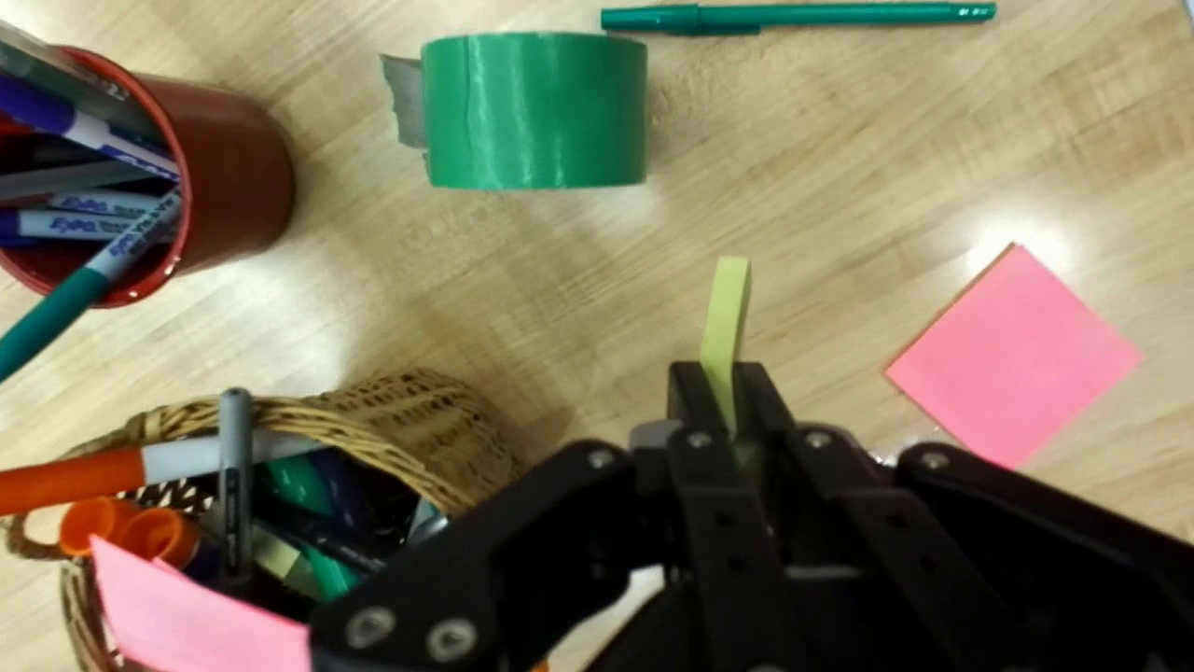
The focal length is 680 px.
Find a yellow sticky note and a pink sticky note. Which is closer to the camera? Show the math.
Yellow sticky note: pixel (731, 278), depth ~ 17.5 cm
Pink sticky note: pixel (1018, 357), depth ~ 30.4 cm
Compare the depths: 17.5 < 30.4
Answer: yellow sticky note
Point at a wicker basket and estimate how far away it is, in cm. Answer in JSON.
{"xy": [408, 421], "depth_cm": 26.4}
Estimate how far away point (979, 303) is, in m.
0.299
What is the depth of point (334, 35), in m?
0.299
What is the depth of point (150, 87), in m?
0.240
